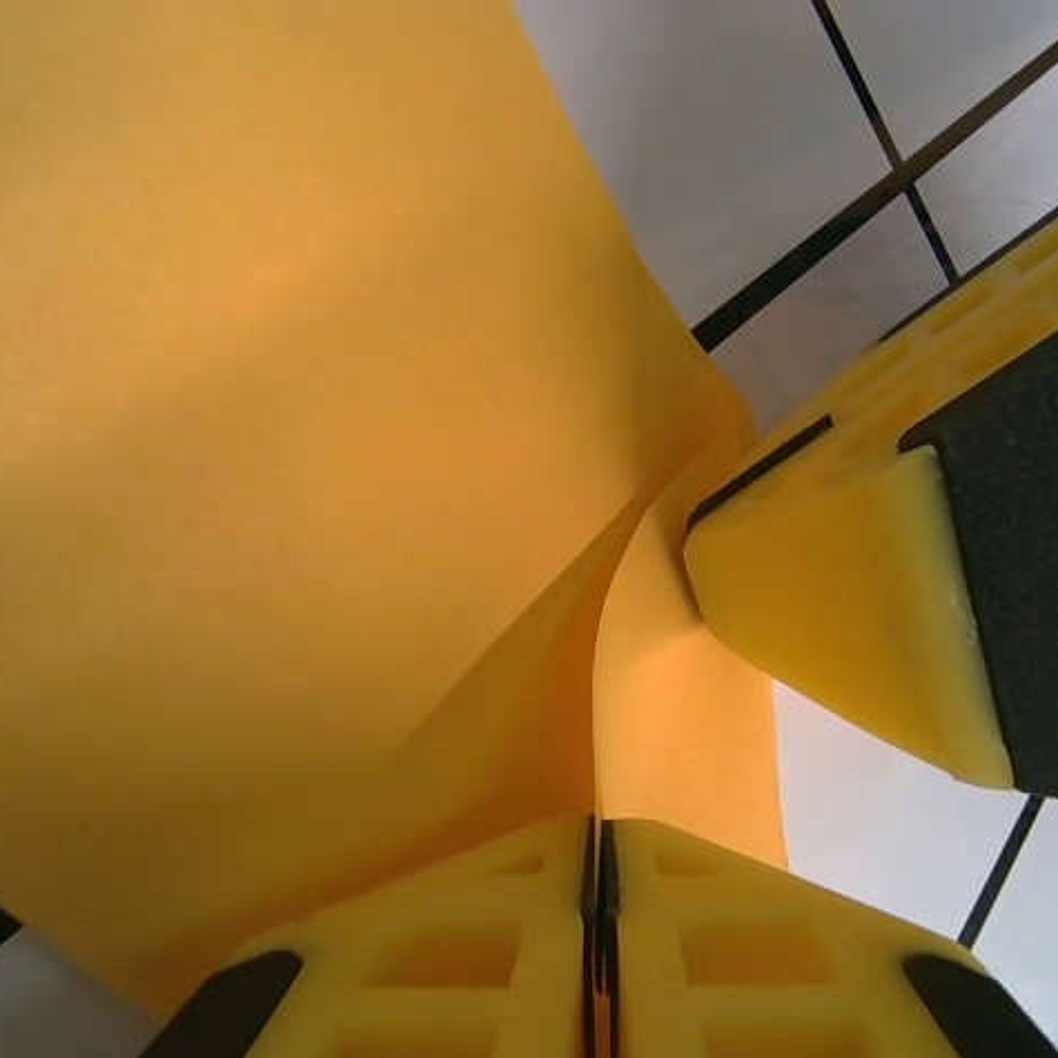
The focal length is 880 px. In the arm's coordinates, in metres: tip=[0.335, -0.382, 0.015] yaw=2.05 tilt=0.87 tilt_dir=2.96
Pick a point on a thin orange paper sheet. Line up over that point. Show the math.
Thin orange paper sheet: pixel (308, 428)
Where the gripper would land: (569, 852)
Gap right in the picture ≈ -0.032 m
Gap up in the picture ≈ 0.043 m
Picture right, in the arm's axes = (cos(yaw), sin(yaw)) = (cos(2.05), sin(2.05)) = (-0.461, 0.887)
Picture up, in the arm's axes = (-sin(yaw), cos(yaw)) = (-0.887, -0.461)
Move = gap right × picture right + gap up × picture up = -0.032 × (-0.461, 0.887) + 0.043 × (-0.887, -0.461) = (-0.023, -0.048) m
Goal = tip + move = (0.335, -0.382) + (-0.023, -0.048) = (0.312, -0.430) m
Distance to move = √((-0.023)² + (-0.048)²) = 0.053 m
Lined up already (within 0.02 m)? 0.053 ≥ 0.02, so no
